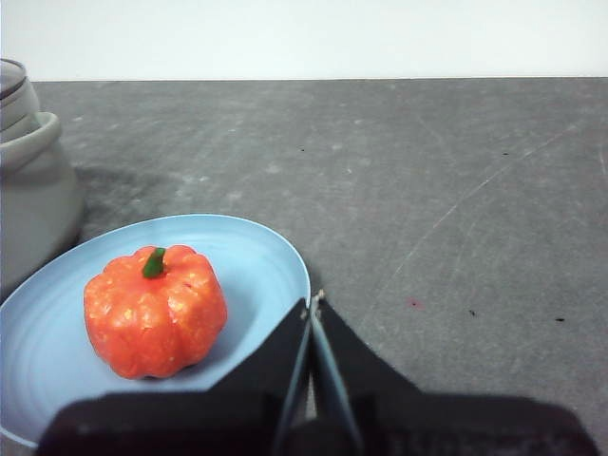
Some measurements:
> Distance of the spot at 216,319 from the lens? Give it in centimetres.
~25.3cm
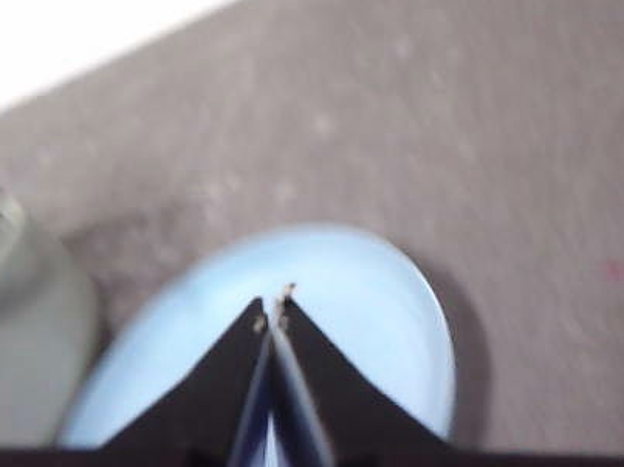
> Distance of the spot at 570,356 from the lens? Give it in centimetres.
~28.6cm
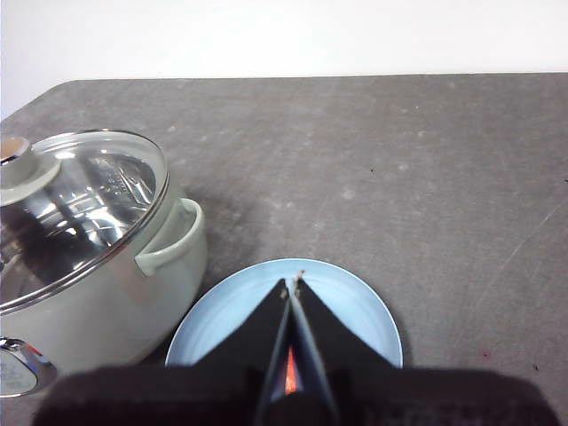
> Distance of the spot at 340,225 from the lens? Give it in centimetres.
~47.5cm
